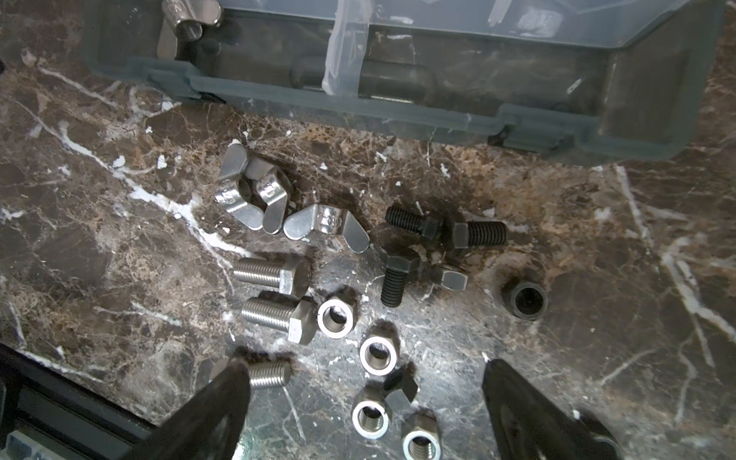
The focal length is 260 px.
If this photo were flipped upside down, would the marble appear above the black nut @ (400, 385)? No
In the camera's view, shifting the gripper which way, right or left, would widen the sideways gap to the marble? Right
Which way does the marble slide in the picture if it's pulled toward the black nut @ (400, 385), left or right? Right
If this picture were rotated 90 degrees counterclockwise, which of the marble or the black nut @ (400, 385) would be further left? The marble
